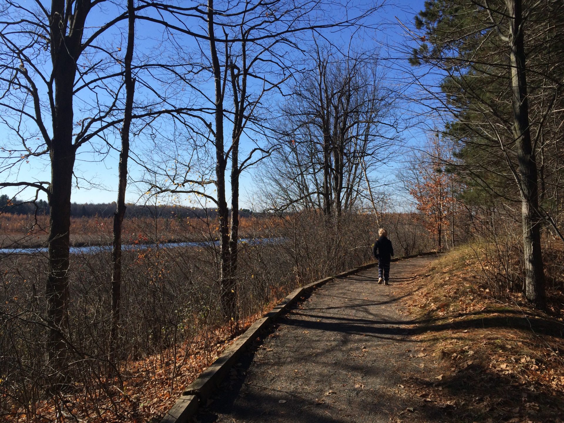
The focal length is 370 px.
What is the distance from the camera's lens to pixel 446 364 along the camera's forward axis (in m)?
4.71

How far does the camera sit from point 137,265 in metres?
11.3

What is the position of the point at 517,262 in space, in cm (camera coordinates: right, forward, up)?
(462, 723, -100)

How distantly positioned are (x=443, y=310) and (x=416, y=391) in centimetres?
294

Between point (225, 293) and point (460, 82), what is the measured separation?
19.6 feet

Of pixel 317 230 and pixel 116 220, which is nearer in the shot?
pixel 116 220

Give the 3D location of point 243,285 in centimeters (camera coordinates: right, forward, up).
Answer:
(-94, 905, -183)

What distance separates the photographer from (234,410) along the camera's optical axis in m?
3.96

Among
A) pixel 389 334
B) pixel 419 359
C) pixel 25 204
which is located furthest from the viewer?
pixel 25 204

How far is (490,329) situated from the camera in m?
5.36

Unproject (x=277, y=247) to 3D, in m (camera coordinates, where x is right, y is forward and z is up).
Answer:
(-0.15, 13.07, -1.29)

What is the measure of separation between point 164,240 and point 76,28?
4.95 m

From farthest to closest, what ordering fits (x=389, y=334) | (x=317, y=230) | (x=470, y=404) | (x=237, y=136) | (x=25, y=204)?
1. (x=317, y=230)
2. (x=237, y=136)
3. (x=25, y=204)
4. (x=389, y=334)
5. (x=470, y=404)

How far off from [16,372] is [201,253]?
213 inches

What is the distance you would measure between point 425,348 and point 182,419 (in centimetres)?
361

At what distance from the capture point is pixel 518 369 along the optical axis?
4176mm

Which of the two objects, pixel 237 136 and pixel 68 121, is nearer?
pixel 68 121

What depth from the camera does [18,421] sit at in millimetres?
3855

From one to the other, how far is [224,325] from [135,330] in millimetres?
1866

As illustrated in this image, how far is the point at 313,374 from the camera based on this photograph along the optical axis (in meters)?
4.80

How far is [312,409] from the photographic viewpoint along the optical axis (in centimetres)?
391

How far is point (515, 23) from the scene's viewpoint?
604cm
